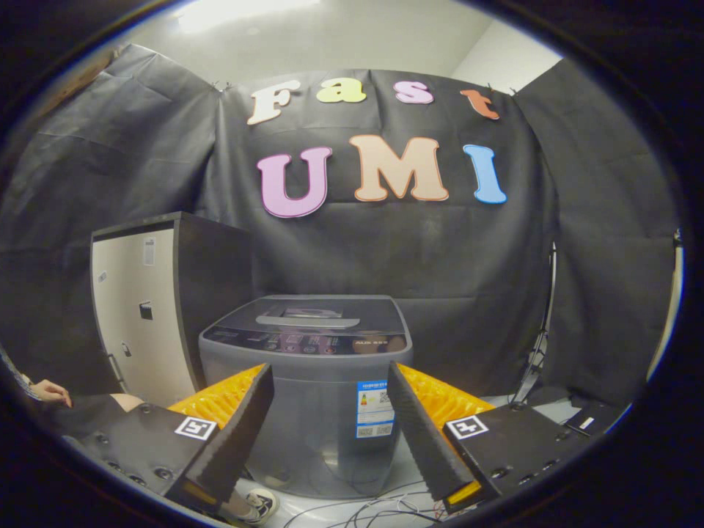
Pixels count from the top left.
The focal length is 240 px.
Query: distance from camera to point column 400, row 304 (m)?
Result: 0.84
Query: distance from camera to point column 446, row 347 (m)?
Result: 0.84
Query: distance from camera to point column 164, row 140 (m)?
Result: 0.66
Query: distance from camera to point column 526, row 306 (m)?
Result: 0.81
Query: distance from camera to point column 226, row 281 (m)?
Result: 0.53
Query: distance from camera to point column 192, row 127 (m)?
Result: 0.78
